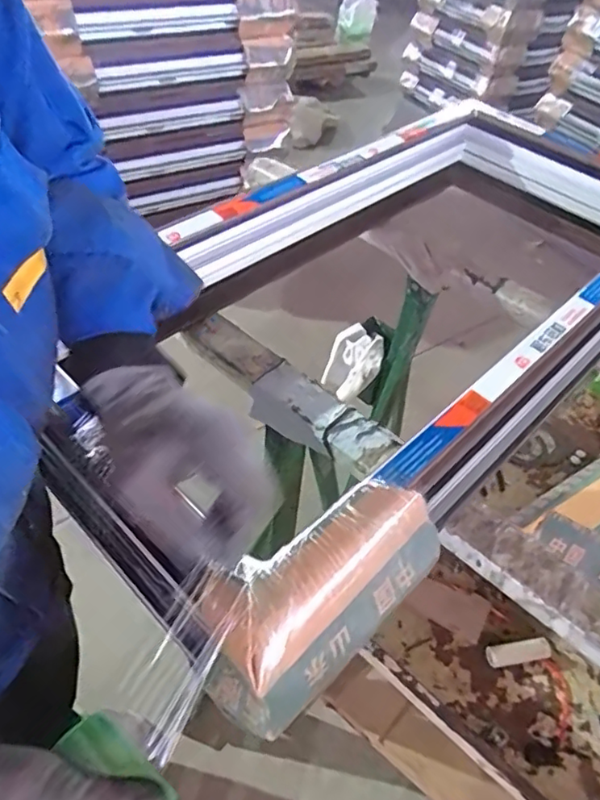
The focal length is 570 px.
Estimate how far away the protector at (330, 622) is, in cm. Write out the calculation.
Endpoints: (211, 699), (417, 493)
True size ~ 22.7 cm
Size in pixels = sqrt((417 - 211)**2 + (699 - 493)**2) = 291 px
Distance from the camera = focal length * true size / size in pixels = 570 * 22.7 / 291 = 44.5 cm
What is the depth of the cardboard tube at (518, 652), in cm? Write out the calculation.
Endpoints: (485, 658), (550, 647)
True size ~ 8.6 cm
Size in pixels = sqrt((550 - 485)**2 + (658 - 647)**2) = 66 px
Distance from the camera = focal length * true size / size in pixels = 570 * 8.6 / 66 = 74.3 cm
